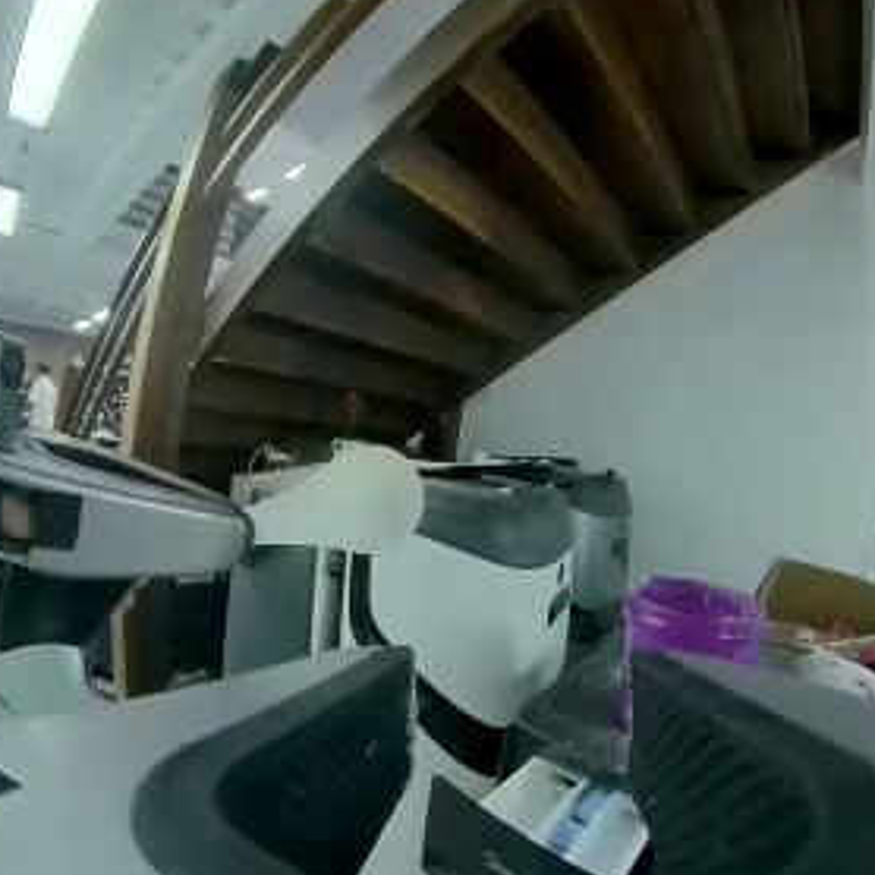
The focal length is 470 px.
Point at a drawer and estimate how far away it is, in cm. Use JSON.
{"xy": [558, 835], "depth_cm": 39.3}
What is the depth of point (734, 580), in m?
1.689
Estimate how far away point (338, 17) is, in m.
1.017
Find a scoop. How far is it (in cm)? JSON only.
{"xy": [335, 489], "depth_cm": 19.5}
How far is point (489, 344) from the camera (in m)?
2.235
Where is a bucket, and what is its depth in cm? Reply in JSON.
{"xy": [690, 621], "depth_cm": 46.1}
